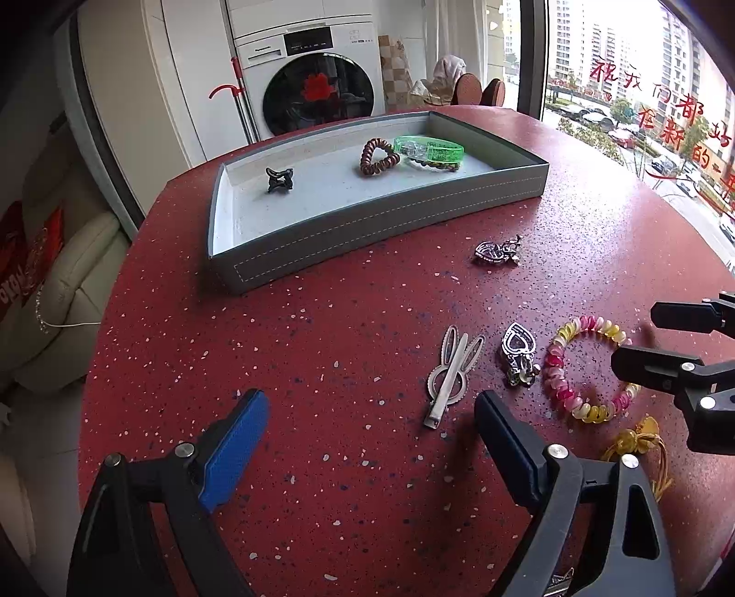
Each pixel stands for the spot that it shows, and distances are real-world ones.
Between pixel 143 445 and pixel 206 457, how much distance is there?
115 millimetres

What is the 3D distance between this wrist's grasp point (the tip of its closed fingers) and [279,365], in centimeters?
5.2

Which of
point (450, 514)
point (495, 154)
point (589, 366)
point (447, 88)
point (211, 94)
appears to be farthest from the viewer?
point (447, 88)

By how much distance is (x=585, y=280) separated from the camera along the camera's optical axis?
159 millimetres

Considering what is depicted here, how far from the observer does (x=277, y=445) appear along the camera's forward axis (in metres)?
0.120

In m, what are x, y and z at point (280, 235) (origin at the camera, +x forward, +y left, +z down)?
(0.160, 0.054, -0.047)

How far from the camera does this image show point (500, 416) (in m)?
0.090

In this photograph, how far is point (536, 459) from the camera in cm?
6.6

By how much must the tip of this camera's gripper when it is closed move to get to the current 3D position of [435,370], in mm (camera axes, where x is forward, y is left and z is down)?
(4, -32, -7)

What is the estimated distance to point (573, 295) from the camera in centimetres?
15.3

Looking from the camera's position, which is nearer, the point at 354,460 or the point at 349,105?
the point at 354,460

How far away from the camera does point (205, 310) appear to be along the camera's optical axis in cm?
17.8

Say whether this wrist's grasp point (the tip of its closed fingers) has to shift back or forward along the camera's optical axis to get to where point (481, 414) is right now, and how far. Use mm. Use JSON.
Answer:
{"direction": "back", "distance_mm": 26}

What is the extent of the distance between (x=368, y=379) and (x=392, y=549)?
0.083 m

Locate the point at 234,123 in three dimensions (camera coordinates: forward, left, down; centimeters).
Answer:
(92.7, 59.8, -83.7)

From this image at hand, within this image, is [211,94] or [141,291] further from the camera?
[211,94]

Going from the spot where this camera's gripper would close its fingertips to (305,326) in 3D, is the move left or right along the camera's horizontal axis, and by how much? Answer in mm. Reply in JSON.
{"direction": "left", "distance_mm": 37}

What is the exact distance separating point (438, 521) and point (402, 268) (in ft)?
0.477

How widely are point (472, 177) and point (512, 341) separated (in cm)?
12.4

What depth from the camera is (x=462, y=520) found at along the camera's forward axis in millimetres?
91

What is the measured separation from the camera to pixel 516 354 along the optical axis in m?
0.128

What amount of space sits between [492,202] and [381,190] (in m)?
0.098

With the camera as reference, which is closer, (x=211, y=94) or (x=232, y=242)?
(x=232, y=242)

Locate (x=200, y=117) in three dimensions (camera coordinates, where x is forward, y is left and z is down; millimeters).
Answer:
(838, 732, -849)

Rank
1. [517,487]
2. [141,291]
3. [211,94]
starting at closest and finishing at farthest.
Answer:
[517,487], [141,291], [211,94]

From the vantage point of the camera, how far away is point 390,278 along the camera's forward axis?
17.6 centimetres

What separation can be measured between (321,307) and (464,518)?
0.446 ft
